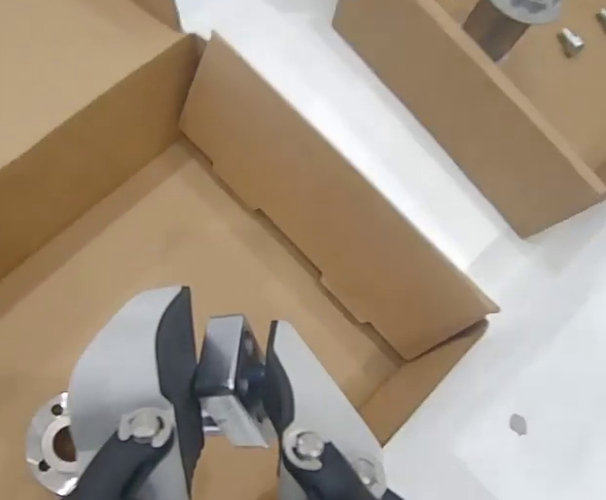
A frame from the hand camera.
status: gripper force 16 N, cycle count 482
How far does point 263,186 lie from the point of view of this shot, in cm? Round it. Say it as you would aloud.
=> twenty-nine centimetres
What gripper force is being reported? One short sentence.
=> The reported gripper force is 16 N.
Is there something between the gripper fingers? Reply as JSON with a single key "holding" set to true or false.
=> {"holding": true}
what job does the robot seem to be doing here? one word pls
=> Sorting
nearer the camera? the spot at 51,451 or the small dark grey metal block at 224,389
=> the small dark grey metal block
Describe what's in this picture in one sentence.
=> A two-fingered gripper holds a small shiny metal part over an open cardboard box with a round flanged metal part in it, while another box nearby holds more metal parts.
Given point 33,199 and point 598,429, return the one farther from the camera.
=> point 598,429
